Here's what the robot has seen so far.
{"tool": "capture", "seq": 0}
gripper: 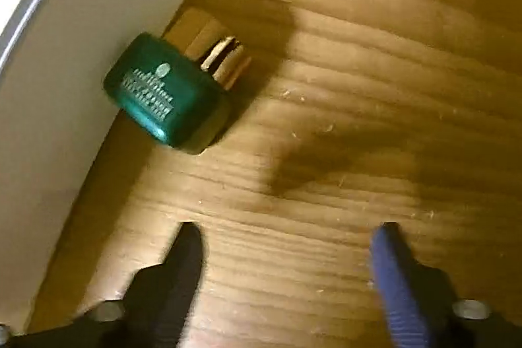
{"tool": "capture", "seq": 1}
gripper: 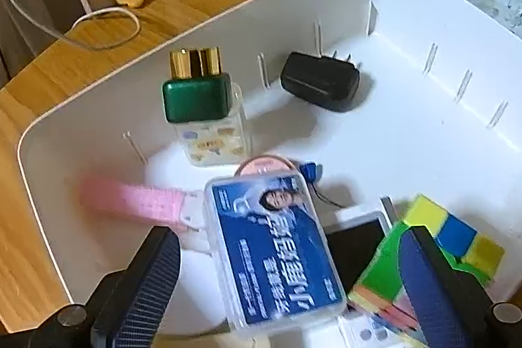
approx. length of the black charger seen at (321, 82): 6 cm
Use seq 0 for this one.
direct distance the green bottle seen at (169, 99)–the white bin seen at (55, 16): 5 cm
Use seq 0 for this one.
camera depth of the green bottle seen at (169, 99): 13 cm
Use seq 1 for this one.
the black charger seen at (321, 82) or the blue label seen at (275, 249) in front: the blue label
